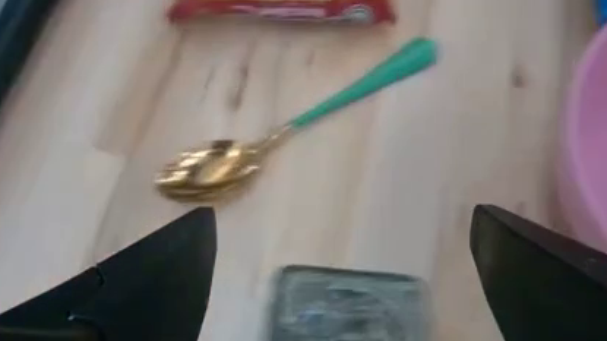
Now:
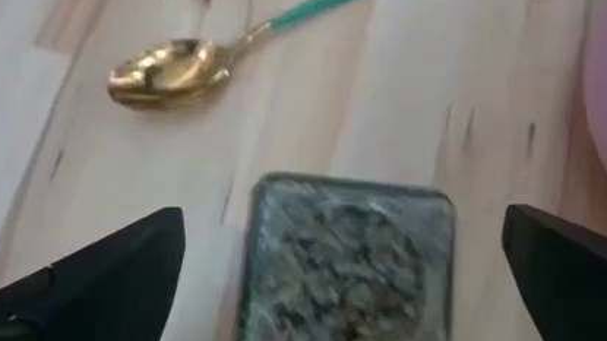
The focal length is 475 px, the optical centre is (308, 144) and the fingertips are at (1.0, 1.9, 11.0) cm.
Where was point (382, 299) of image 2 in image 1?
out of view
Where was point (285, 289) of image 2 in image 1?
out of view
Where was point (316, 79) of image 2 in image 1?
[332, 170]
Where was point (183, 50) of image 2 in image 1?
[218, 150]
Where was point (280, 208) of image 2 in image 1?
[296, 293]
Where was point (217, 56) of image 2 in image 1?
[247, 154]
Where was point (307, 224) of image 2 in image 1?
[318, 305]
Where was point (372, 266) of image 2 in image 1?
[368, 336]
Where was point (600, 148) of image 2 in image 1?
[571, 228]
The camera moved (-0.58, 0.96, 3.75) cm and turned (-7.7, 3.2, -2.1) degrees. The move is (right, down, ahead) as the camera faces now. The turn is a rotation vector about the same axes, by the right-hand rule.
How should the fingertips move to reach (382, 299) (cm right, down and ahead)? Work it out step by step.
Match in image 1: out of view, so can't triangulate
Depth: about 9.4 cm
Right of the camera = (x - centre x) * depth / focal length = (382 - 308) * 9.4 / 475 = 1.5 cm
Down from the camera = (y - centre y) * depth / focal length = (299 - 144) * 9.4 / 475 = 3.1 cm
Offset = (right, down, depth) - fingertips = (1.5, 3.1, 9.4) - (1.0, 1.9, 11.0) = (0.5, 1.2, -1.6) cm
Is that point where the fingertips would close? yes
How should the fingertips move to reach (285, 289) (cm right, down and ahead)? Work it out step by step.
Match in image 1: out of view, so can't triangulate
Depth: about 9.4 cm
Right of the camera = (x - centre x) * depth / focal length = (285 - 308) * 9.4 / 475 = -0.5 cm
Down from the camera = (y - centre y) * depth / focal length = (289 - 144) * 9.4 / 475 = 2.9 cm
Offset = (right, down, depth) - fingertips = (-0.5, 2.9, 9.4) - (1.0, 1.9, 11.0) = (-1.5, 1.0, -1.6) cm
Is that point where the fingertips would close? yes
